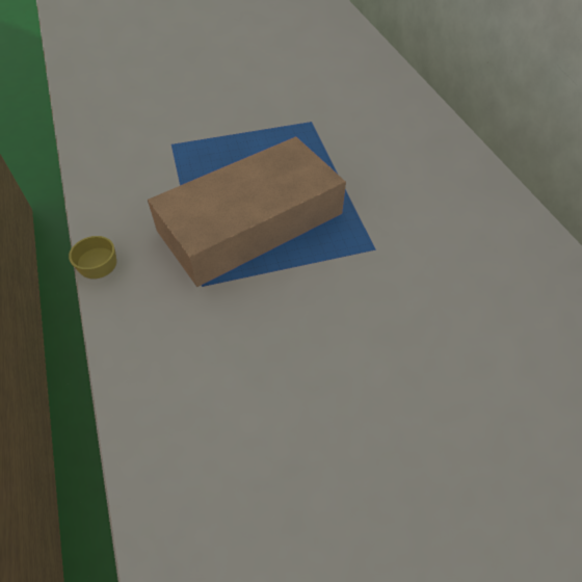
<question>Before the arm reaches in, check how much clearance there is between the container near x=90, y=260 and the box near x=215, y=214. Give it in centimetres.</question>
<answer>6</answer>
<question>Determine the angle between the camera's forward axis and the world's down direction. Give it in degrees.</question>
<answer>36</answer>
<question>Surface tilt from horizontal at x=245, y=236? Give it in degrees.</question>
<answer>89</answer>
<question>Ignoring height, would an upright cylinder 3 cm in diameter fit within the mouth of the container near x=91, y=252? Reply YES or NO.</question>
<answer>YES</answer>
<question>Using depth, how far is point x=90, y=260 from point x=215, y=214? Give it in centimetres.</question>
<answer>16</answer>
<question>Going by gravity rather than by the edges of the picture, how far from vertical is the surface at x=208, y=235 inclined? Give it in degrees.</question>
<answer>90</answer>
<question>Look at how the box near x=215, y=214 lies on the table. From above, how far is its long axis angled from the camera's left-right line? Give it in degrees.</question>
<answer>35</answer>
